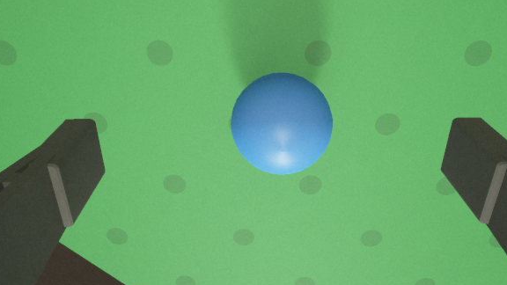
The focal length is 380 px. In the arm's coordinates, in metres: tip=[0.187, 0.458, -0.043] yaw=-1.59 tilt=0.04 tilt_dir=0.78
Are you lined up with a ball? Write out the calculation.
Ball: pixel (282, 123)
Going straight down, the gripper lands at: (272, 95)
Offset right in the picture ≈ 0.004 m
Offset up in the picture ≈ -0.008 m
Picture right, in the arm's axes = (cos(yaw), sin(yaw)) = (cos(-1.59), sin(-1.59)) = (-0.019, -1.000)
Picture up, in the arm's axes = (-sin(yaw), cos(yaw)) = (1.000, -0.019)
Move = offset right · picture right + offset up · picture up = 0.004 · (-0.019, -1.000) + (-0.008) · (1.000, -0.019) = (-0.008, -0.004) m
Goal = tip + move = (0.187, 0.458) + (-0.008, -0.004) = (0.179, 0.454) m
Distance to move = √((-0.008)² + (-0.004)²) = 0.009 m
Lined up (within 0.02 m)? 0.009 < 0.02, so yes
